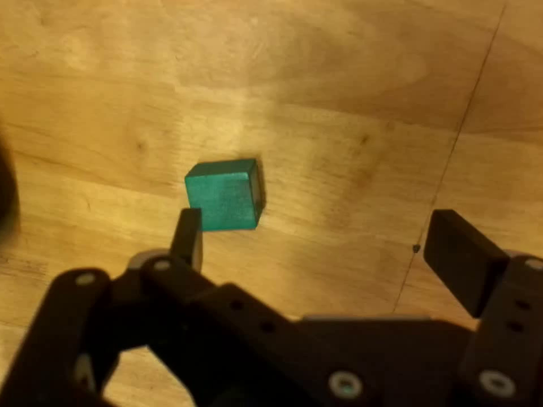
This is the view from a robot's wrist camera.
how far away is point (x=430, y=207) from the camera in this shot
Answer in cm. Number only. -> 26.9
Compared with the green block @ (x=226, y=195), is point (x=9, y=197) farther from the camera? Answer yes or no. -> Yes.
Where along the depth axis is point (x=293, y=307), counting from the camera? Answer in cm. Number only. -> 30.9
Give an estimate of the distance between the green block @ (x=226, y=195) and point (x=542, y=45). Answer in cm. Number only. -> 18.7
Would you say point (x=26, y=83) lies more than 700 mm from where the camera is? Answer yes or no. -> No.
